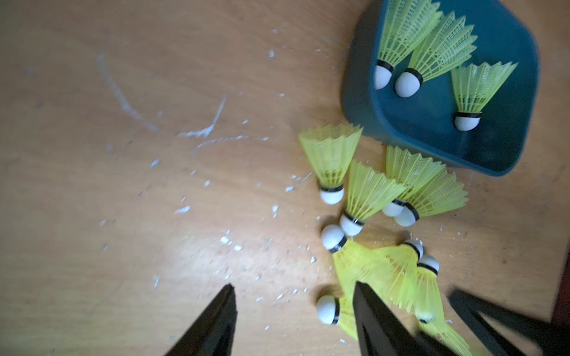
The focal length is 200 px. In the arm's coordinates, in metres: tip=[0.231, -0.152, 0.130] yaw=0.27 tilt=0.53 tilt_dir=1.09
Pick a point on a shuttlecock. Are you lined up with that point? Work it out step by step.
Shuttlecock: at (329, 142)
Spot straight below the gripper: (246, 219)
Offset right in the picture ≈ 0.072 m
Offset up in the picture ≈ 0.073 m
Picture right, in the arm's axes = (cos(yaw), sin(yaw)) = (cos(0.27), sin(0.27)) = (0.964, 0.267)
Picture up, in the arm's axes = (-sin(yaw), cos(yaw)) = (-0.267, 0.964)
Move = offset right × picture right + offset up × picture up = 0.072 × (0.964, 0.267) + 0.073 × (-0.267, 0.964) = (0.050, 0.090) m
New position = tip + move = (0.231, -0.152) + (0.050, 0.090) = (0.281, -0.062) m
Length of the move = √(0.050² + 0.090²) = 0.103 m
Lined up (within 0.02 m)? 0.103 ≥ 0.02, so no
